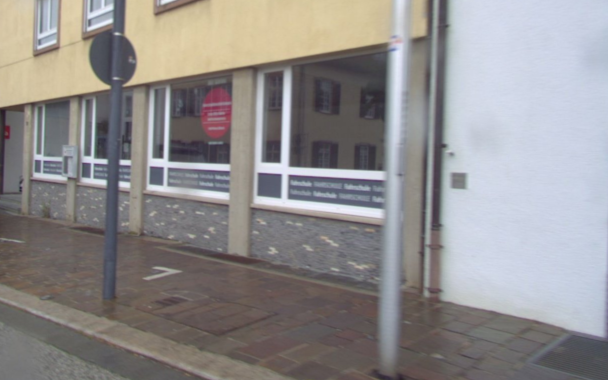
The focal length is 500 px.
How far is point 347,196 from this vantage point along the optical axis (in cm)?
672

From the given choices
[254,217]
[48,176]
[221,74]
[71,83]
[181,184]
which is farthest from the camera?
[48,176]

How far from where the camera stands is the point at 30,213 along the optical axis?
1360 centimetres

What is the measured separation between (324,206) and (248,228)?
1.43m

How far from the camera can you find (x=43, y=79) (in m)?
12.6

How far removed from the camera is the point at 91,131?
11.3 meters

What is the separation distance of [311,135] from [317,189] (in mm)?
8228

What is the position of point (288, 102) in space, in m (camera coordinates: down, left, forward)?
(-1.25, 0.23, 7.31)

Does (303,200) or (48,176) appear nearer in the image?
(303,200)

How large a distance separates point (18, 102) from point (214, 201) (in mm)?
9430

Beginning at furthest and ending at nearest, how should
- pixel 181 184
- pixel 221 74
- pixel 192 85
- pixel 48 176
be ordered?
pixel 48 176 → pixel 192 85 → pixel 181 184 → pixel 221 74

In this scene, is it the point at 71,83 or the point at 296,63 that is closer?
the point at 296,63

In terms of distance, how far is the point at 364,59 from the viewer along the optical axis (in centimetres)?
791

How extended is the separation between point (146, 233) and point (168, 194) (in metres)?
1.13

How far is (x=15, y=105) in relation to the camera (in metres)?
14.1

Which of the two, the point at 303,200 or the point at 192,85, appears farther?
the point at 192,85

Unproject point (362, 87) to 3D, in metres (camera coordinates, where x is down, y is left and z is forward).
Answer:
(-2.11, -1.21, 10.67)

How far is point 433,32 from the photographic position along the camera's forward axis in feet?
18.1

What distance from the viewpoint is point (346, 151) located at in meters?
14.3

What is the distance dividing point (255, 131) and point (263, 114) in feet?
0.98

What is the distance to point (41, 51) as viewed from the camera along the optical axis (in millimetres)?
12630

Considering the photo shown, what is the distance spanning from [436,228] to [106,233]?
7.24 meters

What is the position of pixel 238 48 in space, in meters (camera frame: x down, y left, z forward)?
(-2.16, 1.03, 7.69)
